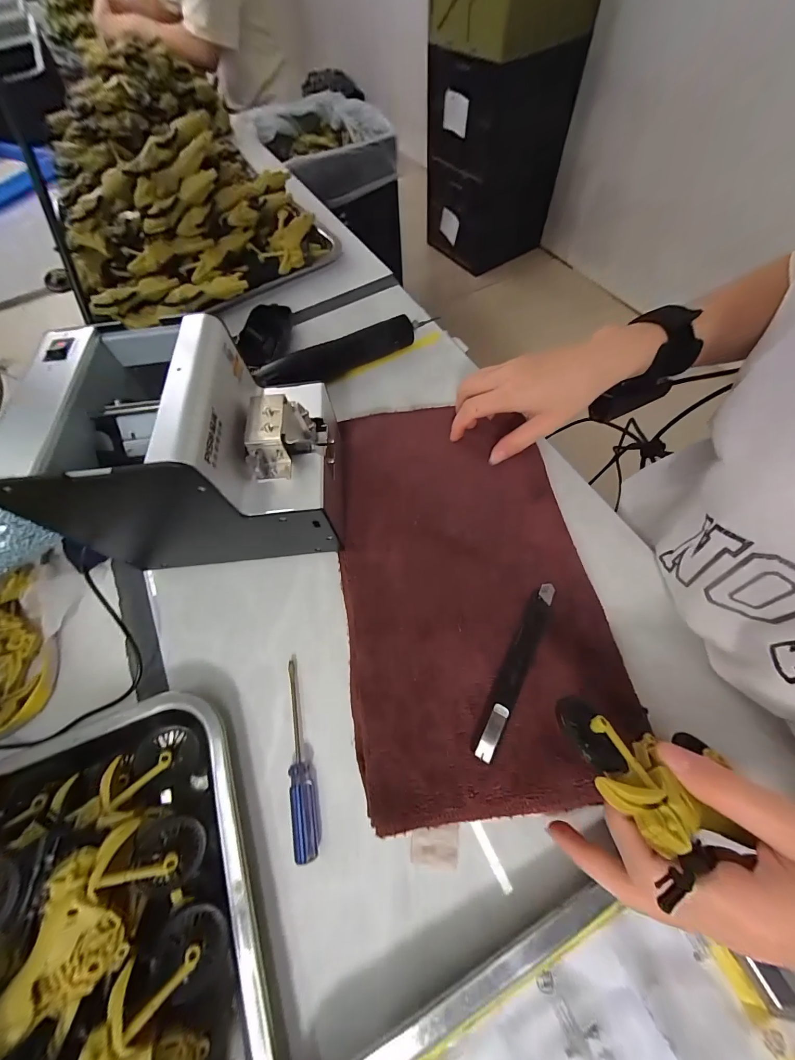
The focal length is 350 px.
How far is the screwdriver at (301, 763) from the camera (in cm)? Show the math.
Edges: (292, 657), (309, 863)
True span parallel to the image plane ~ 14.7 cm
Apparent span = sqrt((309 - 292)**2 + (863 - 657)**2) = 207 px
Distance from the camera = focal length * true span / apparent span = 350 * 14.7 / 207 = 24.9 cm
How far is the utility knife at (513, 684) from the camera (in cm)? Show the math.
Edges: (549, 583), (478, 759)
True span parallel to the image plane ~ 13.8 cm
Apparent span = sqrt((549 - 478)**2 + (759 - 583)**2) = 190 px
Distance from the camera = focal length * true span / apparent span = 350 * 13.8 / 190 = 25.4 cm
